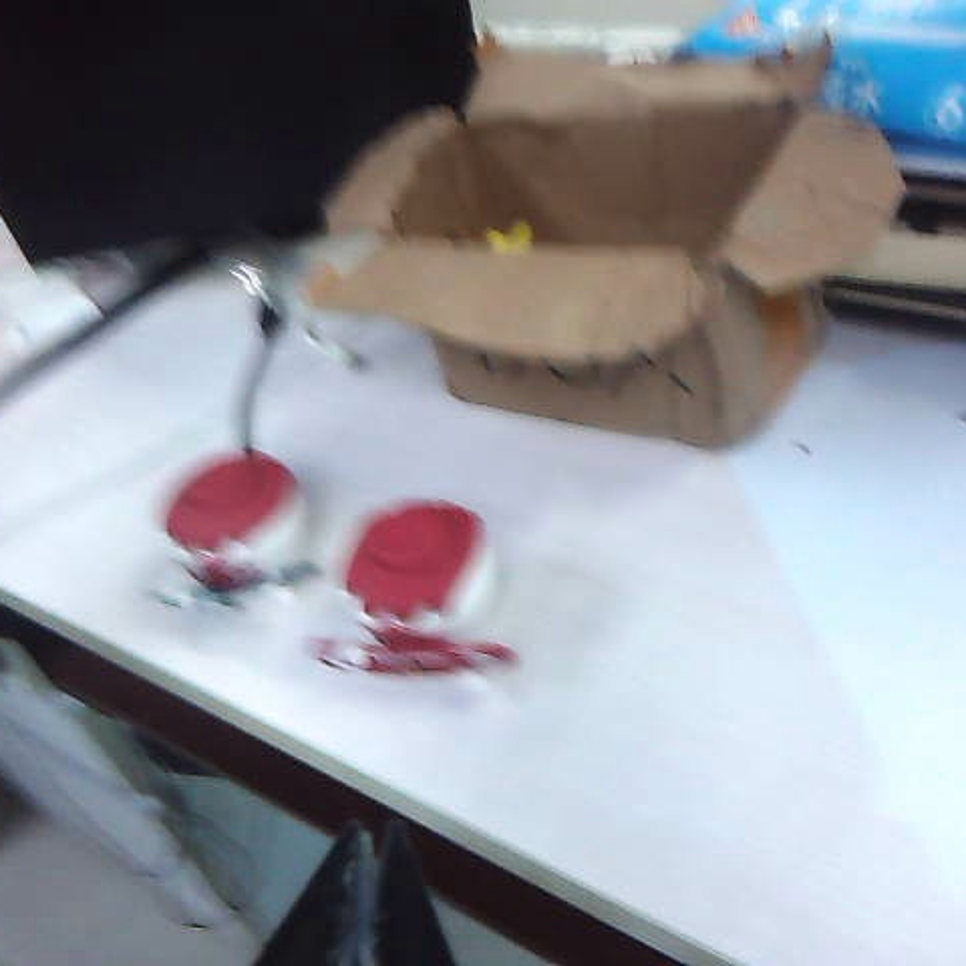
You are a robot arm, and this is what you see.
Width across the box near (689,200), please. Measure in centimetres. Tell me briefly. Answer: The box near (689,200) is roughly 19.2 cm across.
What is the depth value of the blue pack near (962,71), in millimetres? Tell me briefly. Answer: The blue pack near (962,71) is at a depth of 434 mm.
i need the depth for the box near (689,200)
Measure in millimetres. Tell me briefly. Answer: Relative to the camera, the box near (689,200) sits at a depth of 493 mm.
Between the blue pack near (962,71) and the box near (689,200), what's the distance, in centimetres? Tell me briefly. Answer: Straight-line distance, the blue pack near (962,71) to the box near (689,200): 13.6 cm.
